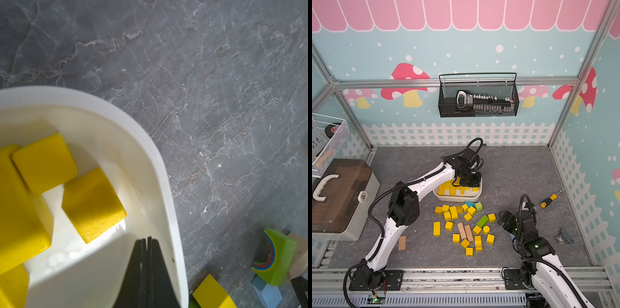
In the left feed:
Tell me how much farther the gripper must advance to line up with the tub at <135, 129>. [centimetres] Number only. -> 0.7
